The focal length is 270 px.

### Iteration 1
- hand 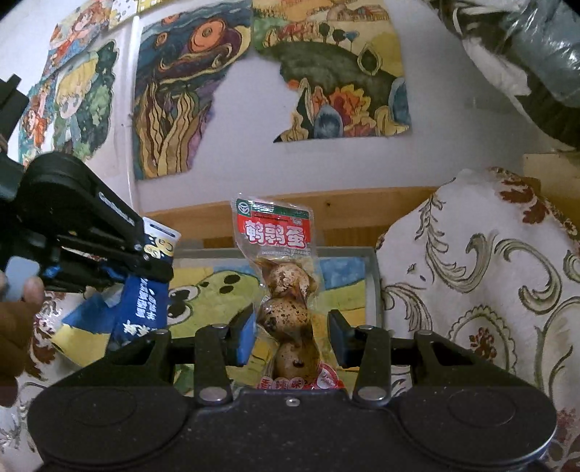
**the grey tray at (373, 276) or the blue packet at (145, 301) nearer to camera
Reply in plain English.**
Should be the blue packet.


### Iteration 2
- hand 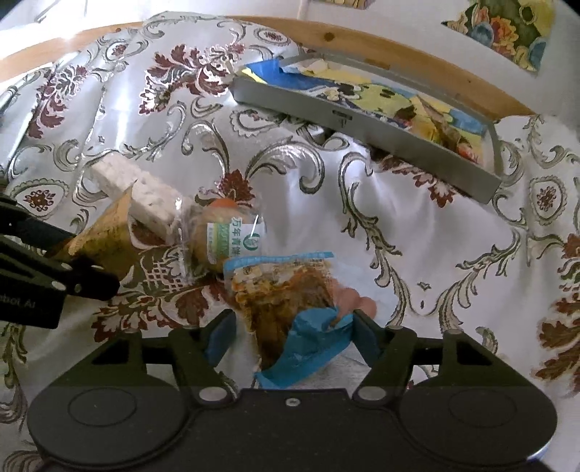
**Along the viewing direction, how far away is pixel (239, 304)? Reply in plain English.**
15.3cm from the camera.

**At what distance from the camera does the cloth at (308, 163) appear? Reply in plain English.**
21.4cm or so.

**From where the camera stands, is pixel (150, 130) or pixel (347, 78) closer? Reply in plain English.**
The nearer one is pixel (150, 130).

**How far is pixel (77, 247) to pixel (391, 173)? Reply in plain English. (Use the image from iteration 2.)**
It comes to 25.4cm.

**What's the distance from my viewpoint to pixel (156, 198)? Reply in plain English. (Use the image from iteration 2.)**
21.1cm from the camera.

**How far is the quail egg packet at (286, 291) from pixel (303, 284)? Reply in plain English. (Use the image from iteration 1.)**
The distance is about 1.3cm.

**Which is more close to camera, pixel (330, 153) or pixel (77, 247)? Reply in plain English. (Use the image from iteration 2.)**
It's pixel (77, 247).

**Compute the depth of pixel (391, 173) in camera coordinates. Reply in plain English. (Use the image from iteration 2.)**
Its depth is about 23.8cm.

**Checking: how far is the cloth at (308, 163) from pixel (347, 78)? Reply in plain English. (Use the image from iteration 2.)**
The distance is about 32.5cm.

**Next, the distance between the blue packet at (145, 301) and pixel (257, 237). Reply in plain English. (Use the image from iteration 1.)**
That's roughly 9.5cm.

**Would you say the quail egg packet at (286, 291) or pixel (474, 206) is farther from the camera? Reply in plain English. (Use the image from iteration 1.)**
Pixel (474, 206) is more distant.

